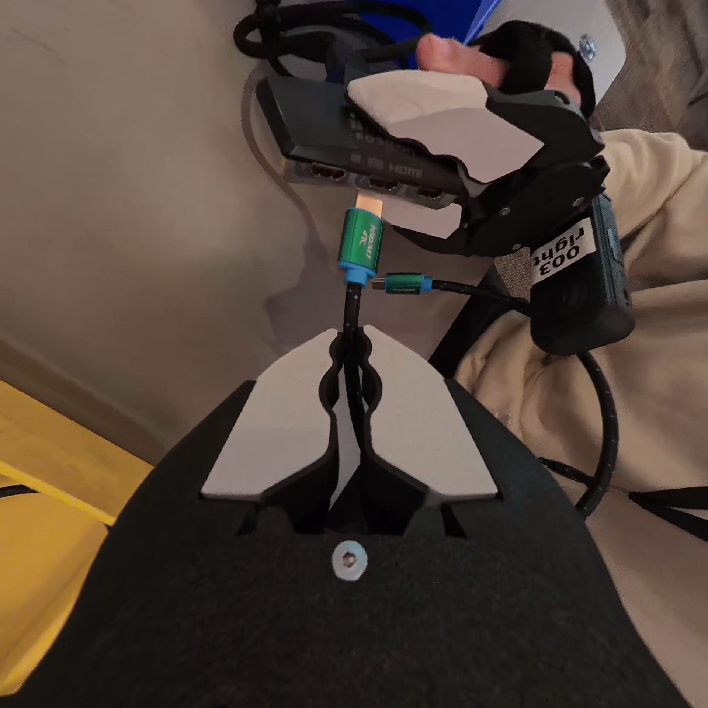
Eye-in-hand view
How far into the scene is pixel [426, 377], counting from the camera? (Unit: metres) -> Estimated at 0.096 meters.
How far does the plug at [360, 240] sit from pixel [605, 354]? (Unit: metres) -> Roughly 0.336 meters in a straight line.
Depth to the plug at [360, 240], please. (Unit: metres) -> Close to 0.130 meters.
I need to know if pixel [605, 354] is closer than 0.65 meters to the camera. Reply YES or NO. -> YES
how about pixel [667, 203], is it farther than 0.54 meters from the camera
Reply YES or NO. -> NO
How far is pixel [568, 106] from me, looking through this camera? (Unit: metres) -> About 0.126 meters.
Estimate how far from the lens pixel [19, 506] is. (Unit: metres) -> I'd say 0.216 meters.
